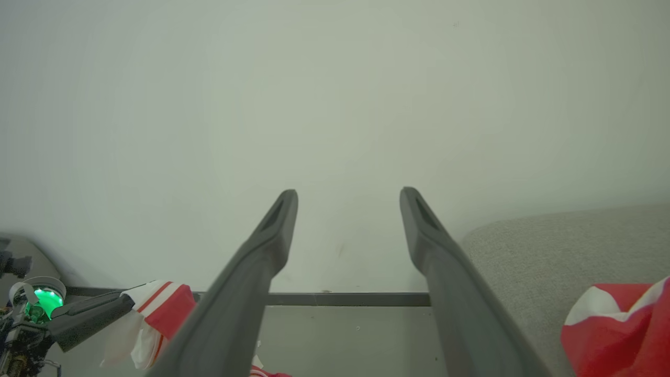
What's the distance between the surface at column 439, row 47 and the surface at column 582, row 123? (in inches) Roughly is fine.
10 inches
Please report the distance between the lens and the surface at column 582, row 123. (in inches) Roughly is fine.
14 inches
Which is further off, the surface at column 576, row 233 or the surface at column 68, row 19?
the surface at column 68, row 19
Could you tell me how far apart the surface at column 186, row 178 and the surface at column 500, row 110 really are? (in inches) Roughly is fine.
24 inches
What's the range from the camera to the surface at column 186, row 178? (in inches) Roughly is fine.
22 inches
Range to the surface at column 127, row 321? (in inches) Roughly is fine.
9 inches
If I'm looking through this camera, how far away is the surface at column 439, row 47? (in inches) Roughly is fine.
14 inches
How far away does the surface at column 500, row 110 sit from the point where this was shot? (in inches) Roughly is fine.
15 inches
